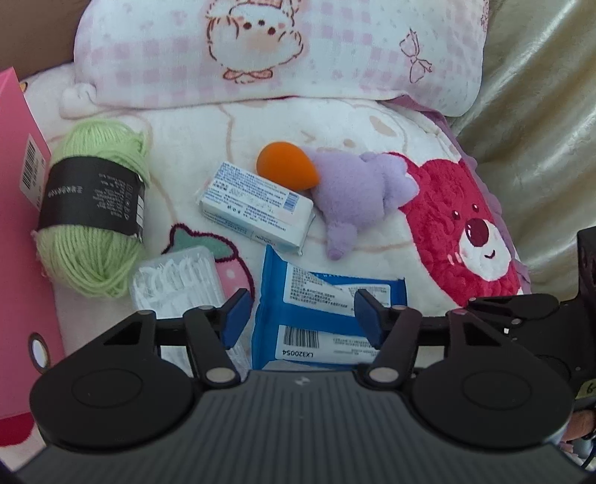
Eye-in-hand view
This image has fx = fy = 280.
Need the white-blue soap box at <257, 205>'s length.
81 millimeters
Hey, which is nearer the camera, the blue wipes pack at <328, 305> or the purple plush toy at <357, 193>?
the blue wipes pack
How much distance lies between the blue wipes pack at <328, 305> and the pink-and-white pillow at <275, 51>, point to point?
235 millimeters
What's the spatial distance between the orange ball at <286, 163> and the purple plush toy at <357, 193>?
60 millimeters
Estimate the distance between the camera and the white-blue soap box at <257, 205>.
197 millimeters
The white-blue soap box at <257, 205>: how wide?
45 millimeters
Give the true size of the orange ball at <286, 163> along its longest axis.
52 millimeters
